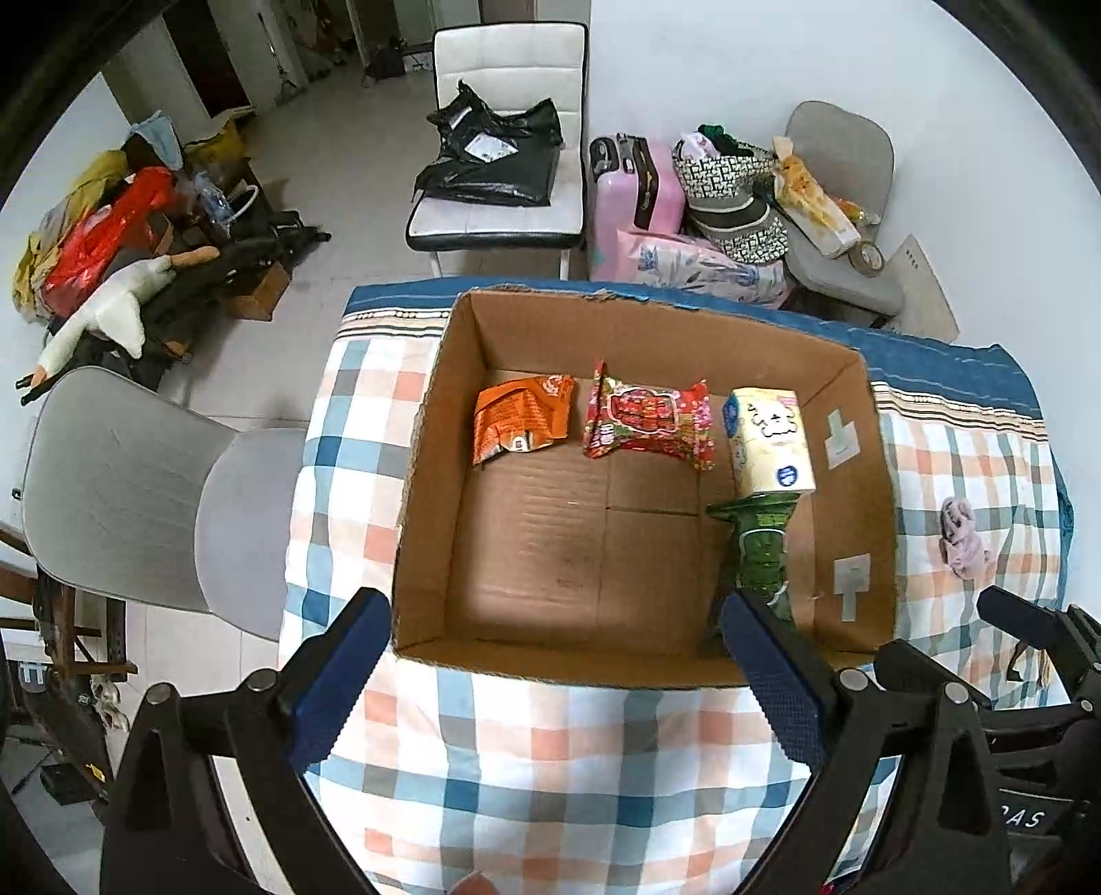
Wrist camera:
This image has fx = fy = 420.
**How far apart, point to point, are the pink suitcase near column 634, row 193 and the red snack bag near column 647, row 420? (in m)**
0.833

**Does a 0.1 m opening suffice to grasp the orange snack bag near column 524, row 420 across its width? Reply YES or NO.**
YES

**Estimate the true distance between the black bag near column 496, row 159 and the open cardboard box near column 427, row 482. (in m)**
0.987

**Which sits further from the lens, the white tissue pack or the black bag near column 496, row 159?**
black bag

